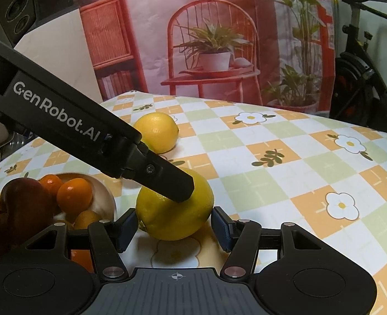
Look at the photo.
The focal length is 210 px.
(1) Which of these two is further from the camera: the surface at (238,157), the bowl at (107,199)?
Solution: surface at (238,157)
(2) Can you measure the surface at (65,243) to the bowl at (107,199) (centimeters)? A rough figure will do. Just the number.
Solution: 12
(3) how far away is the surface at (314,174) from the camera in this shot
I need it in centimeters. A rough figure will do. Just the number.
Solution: 21
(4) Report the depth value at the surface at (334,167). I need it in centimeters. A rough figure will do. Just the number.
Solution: 21
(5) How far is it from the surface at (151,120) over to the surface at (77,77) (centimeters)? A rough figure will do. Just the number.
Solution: 106
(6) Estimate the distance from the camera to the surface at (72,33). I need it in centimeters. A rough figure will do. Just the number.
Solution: 87
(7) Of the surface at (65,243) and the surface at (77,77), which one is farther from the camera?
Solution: surface at (77,77)
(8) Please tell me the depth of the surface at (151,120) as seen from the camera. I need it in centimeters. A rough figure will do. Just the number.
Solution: 26
